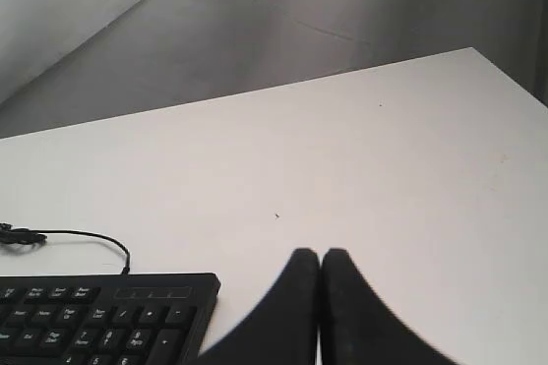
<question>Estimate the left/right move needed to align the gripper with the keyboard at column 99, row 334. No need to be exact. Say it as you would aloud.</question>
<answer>left fourteen centimetres</answer>
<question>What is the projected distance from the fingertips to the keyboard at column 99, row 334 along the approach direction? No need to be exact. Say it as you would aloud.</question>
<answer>seventeen centimetres</answer>
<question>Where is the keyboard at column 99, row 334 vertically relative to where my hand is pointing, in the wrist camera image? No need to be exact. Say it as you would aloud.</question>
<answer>down fourteen centimetres</answer>
